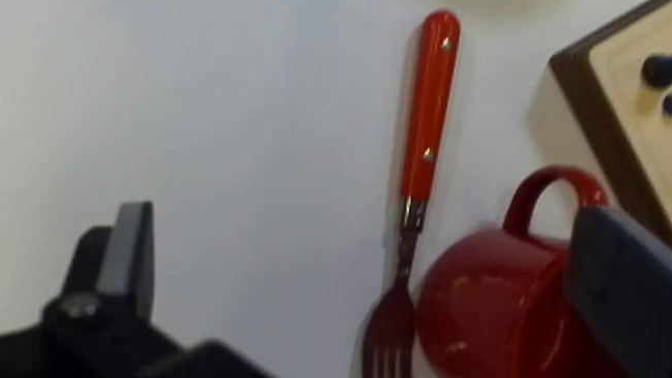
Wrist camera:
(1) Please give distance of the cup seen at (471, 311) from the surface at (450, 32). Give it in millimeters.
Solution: 120
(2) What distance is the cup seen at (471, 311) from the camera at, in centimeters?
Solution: 31.1
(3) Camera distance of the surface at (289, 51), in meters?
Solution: 0.331
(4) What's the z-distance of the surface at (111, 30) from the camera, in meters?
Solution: 0.304
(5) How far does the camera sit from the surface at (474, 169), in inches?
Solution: 14.3
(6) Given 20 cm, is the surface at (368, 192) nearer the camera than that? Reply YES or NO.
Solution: NO
